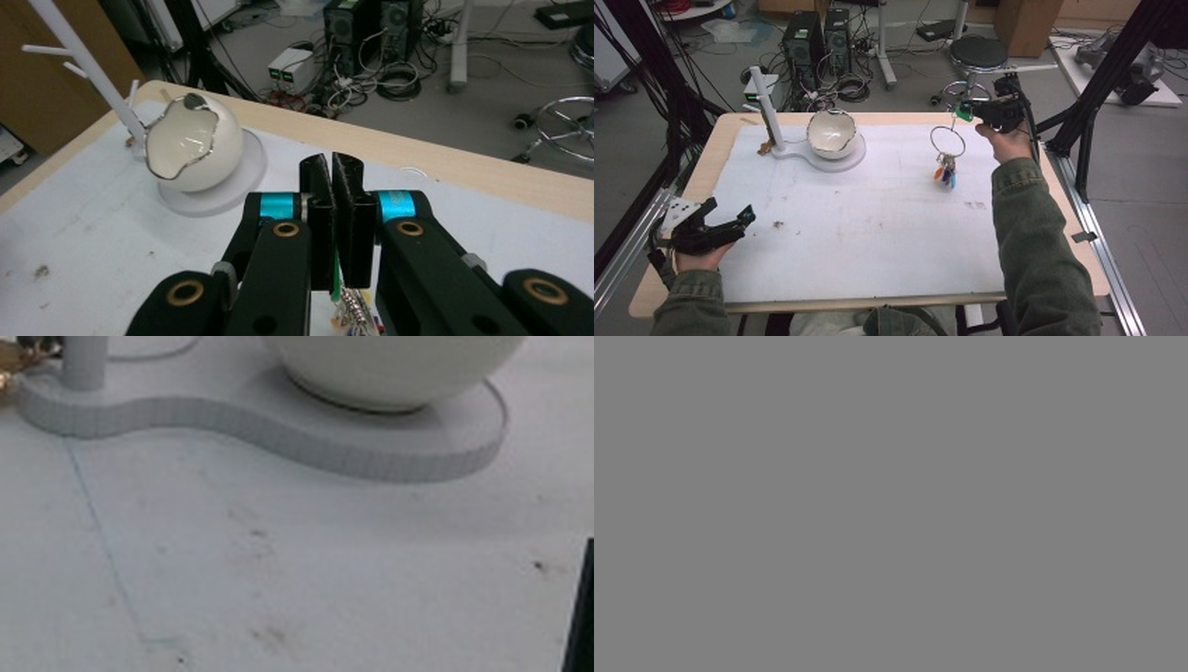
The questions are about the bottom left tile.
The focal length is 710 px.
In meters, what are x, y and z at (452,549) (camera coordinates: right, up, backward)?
(0.059, -0.018, -0.297)

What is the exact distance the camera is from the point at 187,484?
289 mm

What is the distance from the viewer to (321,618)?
24.2cm

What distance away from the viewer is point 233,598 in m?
0.24

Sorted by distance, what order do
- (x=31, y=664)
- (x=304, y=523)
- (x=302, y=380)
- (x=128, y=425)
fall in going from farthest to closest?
(x=302, y=380) > (x=128, y=425) > (x=304, y=523) > (x=31, y=664)

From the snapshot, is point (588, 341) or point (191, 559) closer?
point (191, 559)

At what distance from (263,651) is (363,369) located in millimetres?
145

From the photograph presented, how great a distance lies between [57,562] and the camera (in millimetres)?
231

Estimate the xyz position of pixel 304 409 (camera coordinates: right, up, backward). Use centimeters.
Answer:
(0.2, 4.4, -33.9)

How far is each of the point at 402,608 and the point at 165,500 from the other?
97 mm

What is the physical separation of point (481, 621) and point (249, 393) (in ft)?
0.49

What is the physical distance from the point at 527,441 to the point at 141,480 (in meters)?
0.21

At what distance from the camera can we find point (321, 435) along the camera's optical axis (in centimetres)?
32.3

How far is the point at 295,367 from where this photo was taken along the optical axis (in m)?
0.34

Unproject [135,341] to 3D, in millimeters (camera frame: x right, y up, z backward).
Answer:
(-87, 88, -376)

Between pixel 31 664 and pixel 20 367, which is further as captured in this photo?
pixel 20 367

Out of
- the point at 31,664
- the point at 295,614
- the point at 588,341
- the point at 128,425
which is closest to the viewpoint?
the point at 31,664

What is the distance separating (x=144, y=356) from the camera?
351 millimetres

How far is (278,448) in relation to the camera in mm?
325

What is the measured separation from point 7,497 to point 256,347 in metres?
0.18

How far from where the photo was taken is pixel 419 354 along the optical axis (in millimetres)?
310

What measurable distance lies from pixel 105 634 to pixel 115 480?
85 millimetres

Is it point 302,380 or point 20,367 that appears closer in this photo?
point 20,367
